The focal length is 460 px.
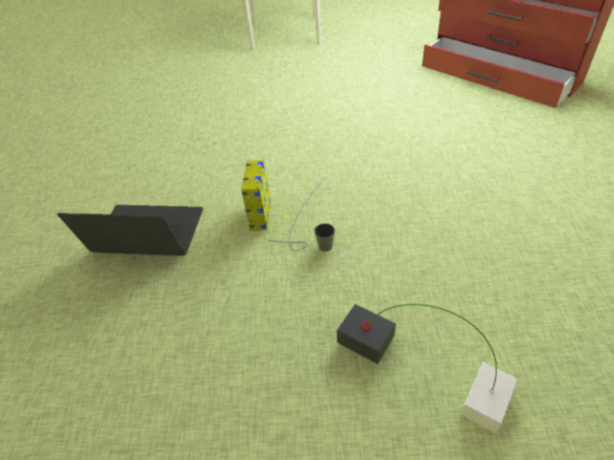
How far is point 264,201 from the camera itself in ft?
5.115

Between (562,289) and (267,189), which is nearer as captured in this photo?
(562,289)

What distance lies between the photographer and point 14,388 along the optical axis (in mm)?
1261

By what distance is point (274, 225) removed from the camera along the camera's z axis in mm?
1631

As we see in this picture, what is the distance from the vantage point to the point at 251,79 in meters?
2.394

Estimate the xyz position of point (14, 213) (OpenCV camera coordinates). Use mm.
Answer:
(-1130, -65, 1776)

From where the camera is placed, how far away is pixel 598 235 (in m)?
1.497

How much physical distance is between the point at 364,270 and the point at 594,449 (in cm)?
73.2

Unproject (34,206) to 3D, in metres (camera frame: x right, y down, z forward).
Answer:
(-1.067, -0.092, 1.797)

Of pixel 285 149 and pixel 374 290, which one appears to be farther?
pixel 285 149

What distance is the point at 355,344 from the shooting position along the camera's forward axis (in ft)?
4.046

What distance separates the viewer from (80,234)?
1.505 metres

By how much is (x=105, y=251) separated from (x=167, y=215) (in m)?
0.248

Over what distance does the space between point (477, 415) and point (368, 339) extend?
1.014 feet

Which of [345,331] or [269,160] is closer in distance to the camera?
[345,331]

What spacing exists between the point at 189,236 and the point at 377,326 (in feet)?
2.440

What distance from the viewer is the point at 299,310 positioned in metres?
1.375
